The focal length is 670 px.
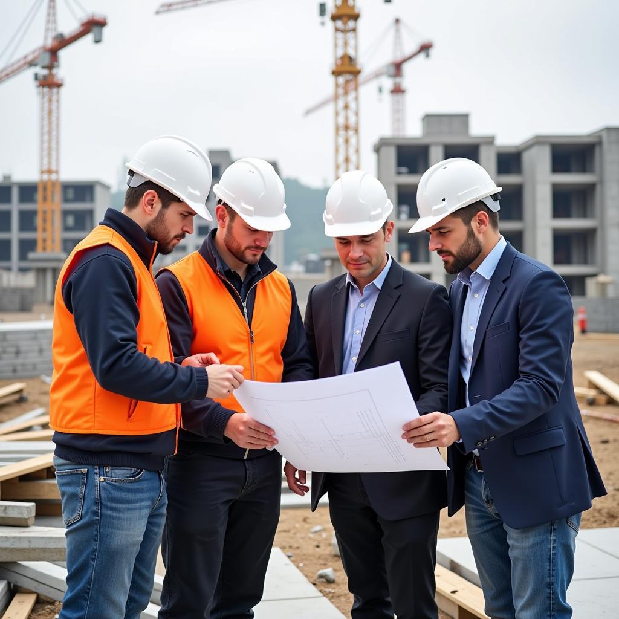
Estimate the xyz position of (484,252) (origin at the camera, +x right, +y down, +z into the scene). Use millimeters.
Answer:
(712, -230, 2738)

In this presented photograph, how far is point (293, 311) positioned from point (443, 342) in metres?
0.75

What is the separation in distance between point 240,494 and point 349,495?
20.2 inches

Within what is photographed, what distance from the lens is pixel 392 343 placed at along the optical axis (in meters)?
3.00

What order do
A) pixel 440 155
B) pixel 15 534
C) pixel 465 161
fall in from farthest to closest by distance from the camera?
pixel 440 155 > pixel 15 534 > pixel 465 161

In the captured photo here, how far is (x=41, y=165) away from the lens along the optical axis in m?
58.9

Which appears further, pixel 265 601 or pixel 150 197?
pixel 265 601

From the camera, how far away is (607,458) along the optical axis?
7.91 metres

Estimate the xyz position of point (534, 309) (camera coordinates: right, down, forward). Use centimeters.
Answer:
(83, 0, 247)

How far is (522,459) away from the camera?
251 centimetres

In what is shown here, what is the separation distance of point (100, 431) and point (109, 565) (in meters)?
0.46

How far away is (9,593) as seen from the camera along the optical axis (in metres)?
3.86

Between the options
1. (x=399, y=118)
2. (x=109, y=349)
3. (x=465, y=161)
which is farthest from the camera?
(x=399, y=118)

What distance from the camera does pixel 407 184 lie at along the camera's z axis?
45.4 m

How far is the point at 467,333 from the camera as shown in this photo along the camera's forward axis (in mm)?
2773

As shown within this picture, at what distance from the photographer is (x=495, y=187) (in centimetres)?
279

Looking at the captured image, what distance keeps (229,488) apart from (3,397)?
8.55 meters

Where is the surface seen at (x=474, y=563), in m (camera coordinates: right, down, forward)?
(1.00, 1.53, 4.07)

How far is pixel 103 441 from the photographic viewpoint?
228 centimetres

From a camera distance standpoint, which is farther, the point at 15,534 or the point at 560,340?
the point at 15,534

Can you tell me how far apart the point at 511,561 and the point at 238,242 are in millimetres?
1762

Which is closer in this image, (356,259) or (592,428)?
(356,259)

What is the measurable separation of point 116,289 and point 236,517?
1.36 metres
